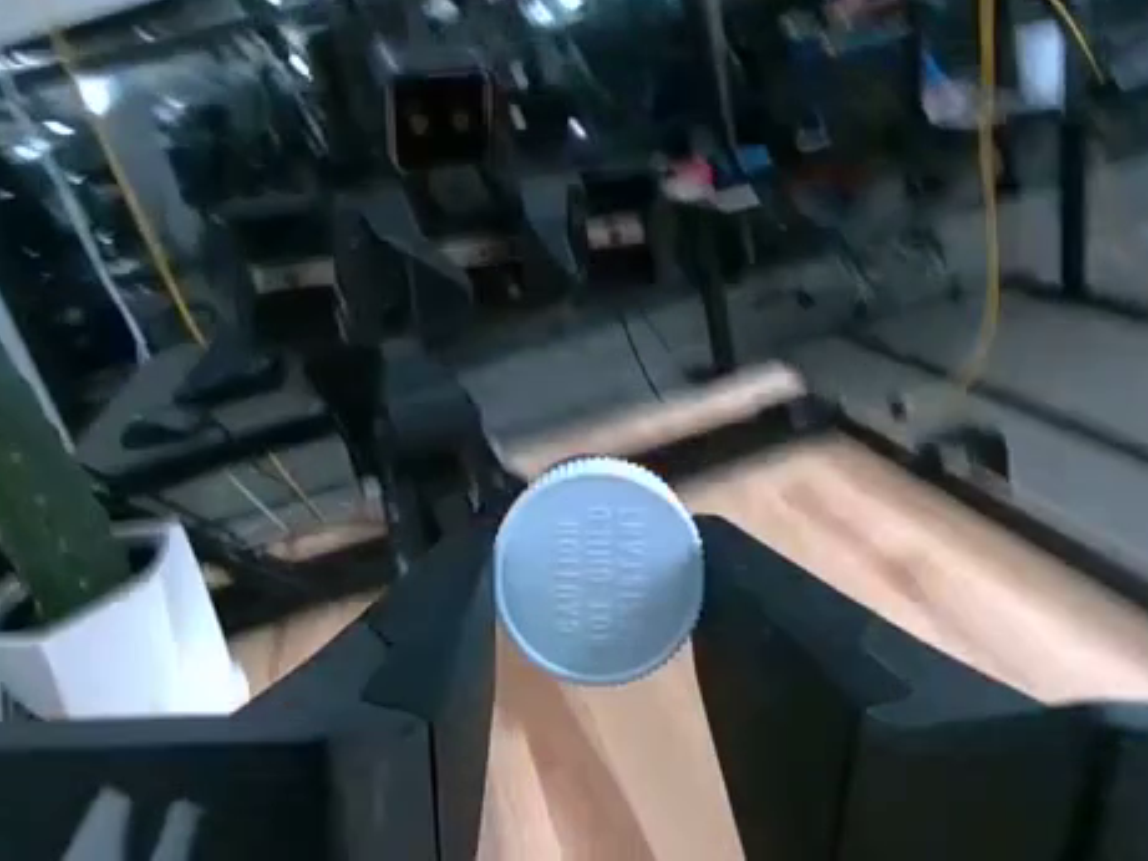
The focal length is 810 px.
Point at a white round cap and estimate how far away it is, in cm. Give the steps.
Position in the image: (598, 541)
Endpoints: (598, 459), (598, 683)
Size in pixels = 683 - 459 = 224 px
Actual size ~ 2.6 cm
Distance = focal length * actual size / size in pixels = 810 * 2.6 / 224 = 9.4 cm
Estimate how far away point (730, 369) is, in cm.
289.1
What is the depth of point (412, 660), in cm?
6.7
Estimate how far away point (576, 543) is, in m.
0.09
